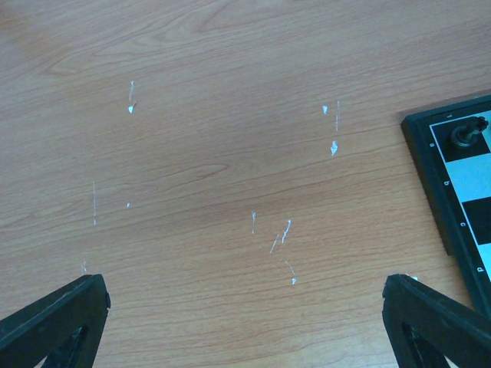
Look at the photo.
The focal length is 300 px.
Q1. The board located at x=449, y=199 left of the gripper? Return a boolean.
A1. False

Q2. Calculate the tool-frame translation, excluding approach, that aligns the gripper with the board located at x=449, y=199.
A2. Right 6.0 inches, down 1.2 inches.

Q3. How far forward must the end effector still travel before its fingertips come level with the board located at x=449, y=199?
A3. 4.9 inches.

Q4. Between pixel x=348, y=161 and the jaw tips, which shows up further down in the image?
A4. The jaw tips.

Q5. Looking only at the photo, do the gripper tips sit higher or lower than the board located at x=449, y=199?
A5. Lower.

